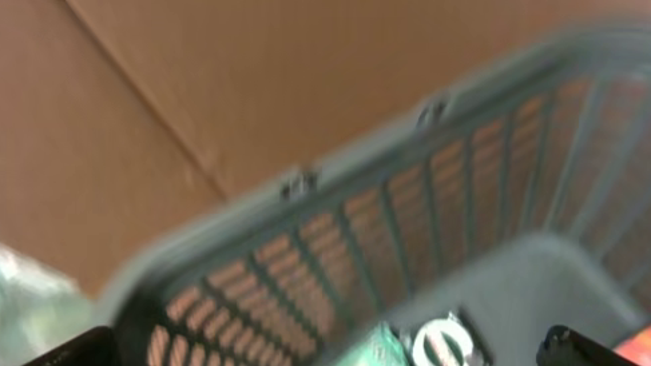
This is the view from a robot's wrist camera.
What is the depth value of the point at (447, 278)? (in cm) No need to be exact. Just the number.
46
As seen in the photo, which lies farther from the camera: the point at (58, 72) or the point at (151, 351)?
point at (58, 72)
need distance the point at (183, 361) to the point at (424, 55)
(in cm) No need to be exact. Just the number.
35
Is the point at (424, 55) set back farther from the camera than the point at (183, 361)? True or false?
True
